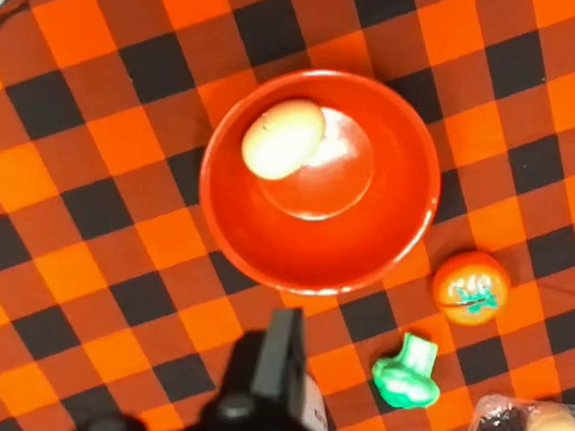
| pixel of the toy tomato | (x=470, y=288) |
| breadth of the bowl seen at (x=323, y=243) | 17 centimeters |
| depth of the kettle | not visible |
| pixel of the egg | (x=284, y=139) |
